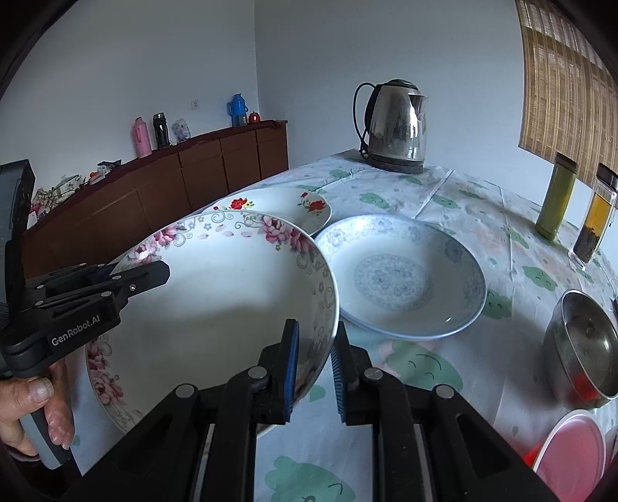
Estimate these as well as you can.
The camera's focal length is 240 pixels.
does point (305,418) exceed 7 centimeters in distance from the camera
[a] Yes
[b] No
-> a
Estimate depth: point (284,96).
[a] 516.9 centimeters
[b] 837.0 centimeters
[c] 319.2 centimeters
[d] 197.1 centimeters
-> d
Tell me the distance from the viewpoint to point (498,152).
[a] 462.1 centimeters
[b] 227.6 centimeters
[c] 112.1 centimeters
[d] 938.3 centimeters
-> c
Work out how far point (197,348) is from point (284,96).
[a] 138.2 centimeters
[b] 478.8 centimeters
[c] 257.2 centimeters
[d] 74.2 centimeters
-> c
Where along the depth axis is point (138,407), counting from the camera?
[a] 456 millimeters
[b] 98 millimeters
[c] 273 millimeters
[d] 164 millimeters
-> b
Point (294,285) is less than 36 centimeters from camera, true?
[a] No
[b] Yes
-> b
